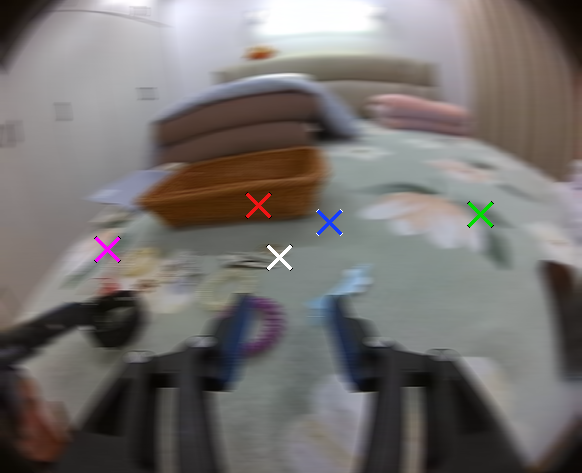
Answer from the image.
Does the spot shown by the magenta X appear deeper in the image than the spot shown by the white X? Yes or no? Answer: Yes
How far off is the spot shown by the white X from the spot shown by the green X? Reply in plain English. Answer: About 30.9 centimeters, straight-line.
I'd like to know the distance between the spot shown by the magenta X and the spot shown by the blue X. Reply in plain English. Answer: Somewhere around 38.5 centimeters.
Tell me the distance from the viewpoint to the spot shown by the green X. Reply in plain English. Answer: That's 24.9 centimeters.
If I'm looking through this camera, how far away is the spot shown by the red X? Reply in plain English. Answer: The camera is 27.8 centimeters from the spot shown by the red X.
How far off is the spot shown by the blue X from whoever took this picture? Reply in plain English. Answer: 27.7 centimeters from the camera.
